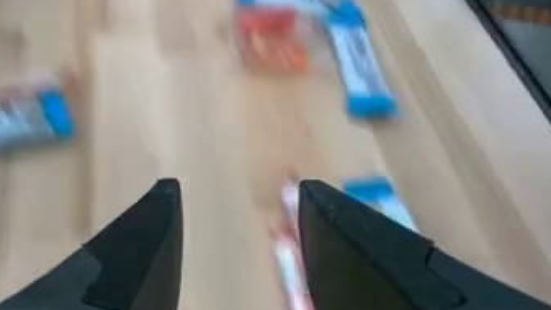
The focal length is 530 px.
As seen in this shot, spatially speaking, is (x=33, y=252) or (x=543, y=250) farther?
(x=543, y=250)

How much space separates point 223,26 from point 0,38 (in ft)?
0.506

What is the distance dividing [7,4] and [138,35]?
0.095m

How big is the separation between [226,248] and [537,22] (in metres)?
2.122

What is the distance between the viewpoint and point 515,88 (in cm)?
41.7

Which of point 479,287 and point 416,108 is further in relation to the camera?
point 416,108

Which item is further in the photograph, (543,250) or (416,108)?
(416,108)

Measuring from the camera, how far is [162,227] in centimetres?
8.1

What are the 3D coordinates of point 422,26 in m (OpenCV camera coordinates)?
(0.115, -0.103, 0.437)

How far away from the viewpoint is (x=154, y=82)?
332 millimetres

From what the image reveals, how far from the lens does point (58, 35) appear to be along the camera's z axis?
0.334m

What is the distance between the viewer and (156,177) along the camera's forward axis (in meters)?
0.293

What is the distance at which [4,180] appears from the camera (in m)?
0.265

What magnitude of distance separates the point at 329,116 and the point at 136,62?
131 mm

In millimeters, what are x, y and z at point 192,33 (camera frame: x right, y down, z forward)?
(-59, -86, 367)

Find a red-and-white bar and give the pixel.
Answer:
[296, 301]

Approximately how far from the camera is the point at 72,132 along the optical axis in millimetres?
293

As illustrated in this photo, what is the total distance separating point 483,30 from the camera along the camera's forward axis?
453 mm
